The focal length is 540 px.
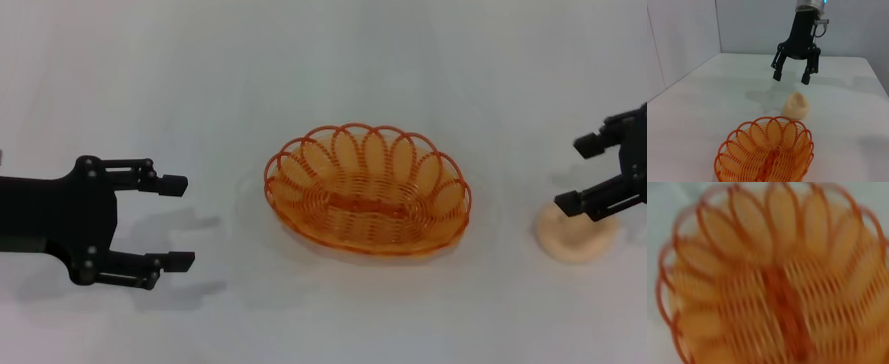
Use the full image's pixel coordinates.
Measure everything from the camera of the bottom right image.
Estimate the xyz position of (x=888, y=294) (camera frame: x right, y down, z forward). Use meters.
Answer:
(0.072, 0.013, 0.323)

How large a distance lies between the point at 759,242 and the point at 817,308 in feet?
0.21

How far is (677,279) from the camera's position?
33.8cm

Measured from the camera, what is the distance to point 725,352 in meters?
0.32

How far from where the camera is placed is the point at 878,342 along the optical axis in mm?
314

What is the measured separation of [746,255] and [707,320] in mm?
57

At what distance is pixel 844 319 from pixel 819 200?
8.6 centimetres

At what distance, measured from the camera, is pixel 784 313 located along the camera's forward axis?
0.34m

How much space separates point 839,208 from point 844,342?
0.308 ft

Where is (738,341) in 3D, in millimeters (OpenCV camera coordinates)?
(-18, 41, 329)

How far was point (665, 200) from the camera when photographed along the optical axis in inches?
17.91

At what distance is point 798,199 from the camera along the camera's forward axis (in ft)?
1.23

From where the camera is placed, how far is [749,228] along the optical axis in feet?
1.22

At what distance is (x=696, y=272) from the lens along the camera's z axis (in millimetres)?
348

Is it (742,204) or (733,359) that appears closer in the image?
(733,359)
